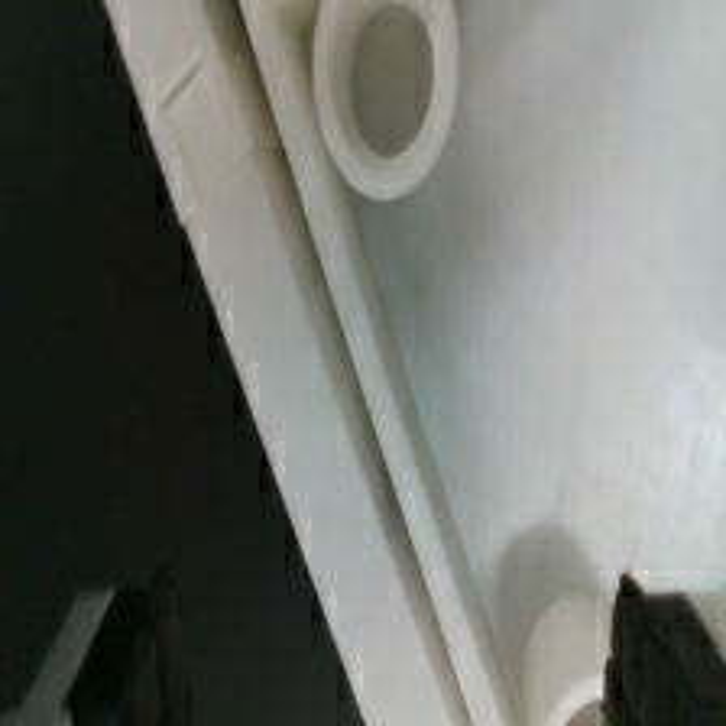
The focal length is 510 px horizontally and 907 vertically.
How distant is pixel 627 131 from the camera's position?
13.8 centimetres

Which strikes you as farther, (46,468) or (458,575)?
(46,468)

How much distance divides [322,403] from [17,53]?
0.368 ft

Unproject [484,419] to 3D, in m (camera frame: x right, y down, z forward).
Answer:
(0.034, 0.010, 0.151)

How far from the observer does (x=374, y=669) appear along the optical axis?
137 millimetres

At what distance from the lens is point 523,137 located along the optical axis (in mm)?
141

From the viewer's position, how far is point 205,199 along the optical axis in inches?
4.95

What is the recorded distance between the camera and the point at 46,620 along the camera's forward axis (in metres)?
0.18

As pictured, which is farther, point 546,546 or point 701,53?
point 546,546

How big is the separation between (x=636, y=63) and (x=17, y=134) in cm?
17.9

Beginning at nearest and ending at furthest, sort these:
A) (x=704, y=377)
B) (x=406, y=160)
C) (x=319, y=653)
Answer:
(x=406, y=160) < (x=704, y=377) < (x=319, y=653)

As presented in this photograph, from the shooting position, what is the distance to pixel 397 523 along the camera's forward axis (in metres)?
0.13

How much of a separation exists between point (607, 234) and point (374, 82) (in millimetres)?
69

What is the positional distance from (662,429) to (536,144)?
0.194 ft

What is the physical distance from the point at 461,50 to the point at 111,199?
0.349 ft

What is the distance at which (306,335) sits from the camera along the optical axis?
12.7cm

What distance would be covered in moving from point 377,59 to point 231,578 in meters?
0.10

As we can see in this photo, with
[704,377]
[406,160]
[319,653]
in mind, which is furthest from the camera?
[319,653]

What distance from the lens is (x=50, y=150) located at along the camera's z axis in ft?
0.51

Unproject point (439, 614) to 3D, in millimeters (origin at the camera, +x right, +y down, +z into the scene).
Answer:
(18, 37, 132)

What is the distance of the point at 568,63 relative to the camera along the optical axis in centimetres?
13.7

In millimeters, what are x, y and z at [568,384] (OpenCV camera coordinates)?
(58, 4, 148)

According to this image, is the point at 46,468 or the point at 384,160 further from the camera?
the point at 46,468
